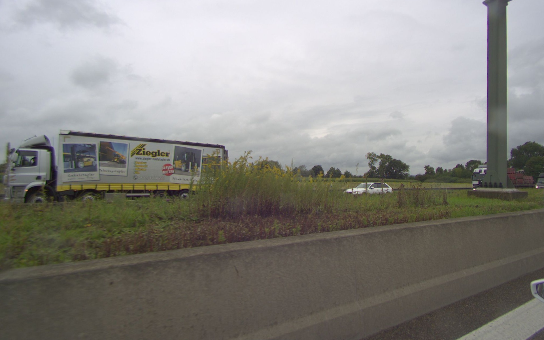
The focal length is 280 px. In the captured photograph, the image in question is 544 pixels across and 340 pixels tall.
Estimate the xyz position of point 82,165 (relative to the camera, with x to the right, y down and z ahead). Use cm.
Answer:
(-1014, -34, 1472)

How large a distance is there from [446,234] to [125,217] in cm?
395

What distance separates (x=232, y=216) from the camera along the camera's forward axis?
12.3ft

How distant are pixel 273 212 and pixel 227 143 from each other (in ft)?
51.1

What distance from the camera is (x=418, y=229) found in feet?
10.8

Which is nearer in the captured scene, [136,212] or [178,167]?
[136,212]

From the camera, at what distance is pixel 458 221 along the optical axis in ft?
12.2

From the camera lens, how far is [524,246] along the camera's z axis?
4634 millimetres

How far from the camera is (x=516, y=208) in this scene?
194 inches

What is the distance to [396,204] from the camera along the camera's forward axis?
18.2 feet

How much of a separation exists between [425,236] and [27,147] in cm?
1742

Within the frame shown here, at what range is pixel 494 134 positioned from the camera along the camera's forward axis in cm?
871

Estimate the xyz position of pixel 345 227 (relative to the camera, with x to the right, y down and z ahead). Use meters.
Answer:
(0.83, 0.62, 3.25)

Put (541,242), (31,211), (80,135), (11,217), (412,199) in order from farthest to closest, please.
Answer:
(80,135)
(412,199)
(541,242)
(31,211)
(11,217)

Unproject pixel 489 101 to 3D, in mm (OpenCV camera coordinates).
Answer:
(6738, -2127, 8734)

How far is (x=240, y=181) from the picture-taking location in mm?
3990

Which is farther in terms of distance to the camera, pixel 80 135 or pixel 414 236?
pixel 80 135

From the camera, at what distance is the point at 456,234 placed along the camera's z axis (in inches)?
145

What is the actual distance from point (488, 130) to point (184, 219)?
9.61 metres

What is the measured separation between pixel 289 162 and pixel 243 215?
1755 millimetres

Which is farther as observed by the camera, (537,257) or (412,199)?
(412,199)

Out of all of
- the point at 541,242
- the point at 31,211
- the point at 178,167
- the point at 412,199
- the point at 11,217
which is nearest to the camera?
the point at 11,217

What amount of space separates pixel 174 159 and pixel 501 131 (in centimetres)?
1580
